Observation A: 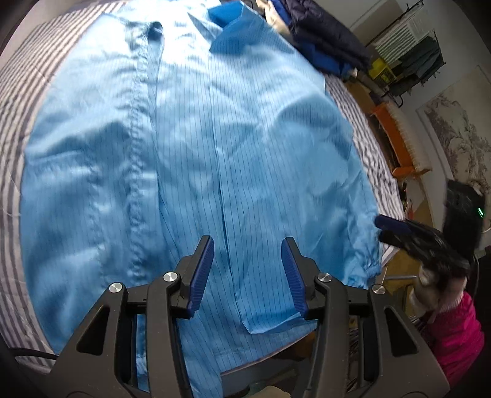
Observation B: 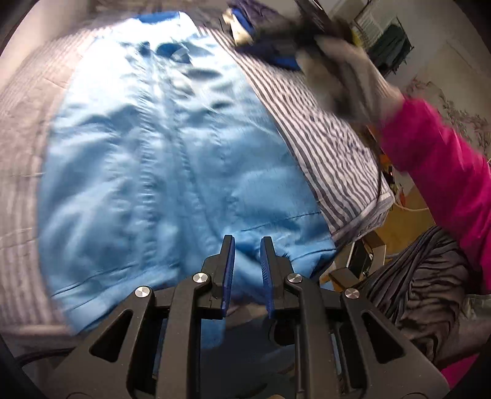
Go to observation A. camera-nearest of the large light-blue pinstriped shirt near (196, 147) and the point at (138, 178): The point at (138, 178)
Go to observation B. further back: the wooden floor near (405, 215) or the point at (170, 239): The wooden floor near (405, 215)
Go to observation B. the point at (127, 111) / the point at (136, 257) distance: 17.3 cm
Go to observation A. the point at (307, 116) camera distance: 24.7 cm
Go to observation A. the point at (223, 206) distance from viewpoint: 17.8 cm
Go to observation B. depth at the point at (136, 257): 13.0 cm
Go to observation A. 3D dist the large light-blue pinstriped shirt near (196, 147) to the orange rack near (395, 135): 179.2 cm
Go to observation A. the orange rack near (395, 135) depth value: 122.6 cm
